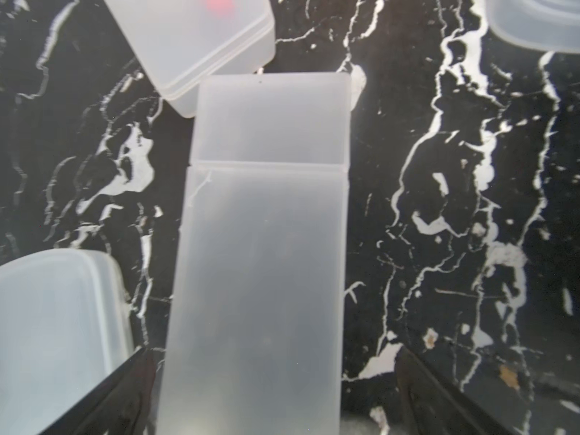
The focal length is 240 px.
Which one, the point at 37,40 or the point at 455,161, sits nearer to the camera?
the point at 455,161

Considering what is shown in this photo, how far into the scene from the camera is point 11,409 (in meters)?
0.10

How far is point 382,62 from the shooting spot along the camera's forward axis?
139 millimetres

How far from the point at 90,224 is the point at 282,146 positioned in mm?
116

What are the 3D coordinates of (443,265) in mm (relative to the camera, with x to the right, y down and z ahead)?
(72, 21, 119)

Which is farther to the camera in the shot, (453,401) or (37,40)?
(37,40)

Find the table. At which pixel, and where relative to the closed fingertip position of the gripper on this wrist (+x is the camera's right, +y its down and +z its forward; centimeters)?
(465, 150), offset (9.3, -8.3, 3.4)

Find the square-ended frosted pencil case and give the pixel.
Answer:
(262, 263)

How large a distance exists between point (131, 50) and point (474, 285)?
0.743 feet

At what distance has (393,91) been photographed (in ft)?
0.45

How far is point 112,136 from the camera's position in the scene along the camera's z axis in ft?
0.46

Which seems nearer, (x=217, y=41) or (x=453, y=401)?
(x=453, y=401)

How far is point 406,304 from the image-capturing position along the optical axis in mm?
116

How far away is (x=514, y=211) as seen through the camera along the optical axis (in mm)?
122

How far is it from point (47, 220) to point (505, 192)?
9.61 inches

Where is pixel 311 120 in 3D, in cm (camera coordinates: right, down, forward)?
(0.9, -4.0, 10.9)

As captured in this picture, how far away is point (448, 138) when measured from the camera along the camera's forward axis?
0.13m

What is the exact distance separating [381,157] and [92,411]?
14.3cm

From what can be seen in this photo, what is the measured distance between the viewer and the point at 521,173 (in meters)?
0.13
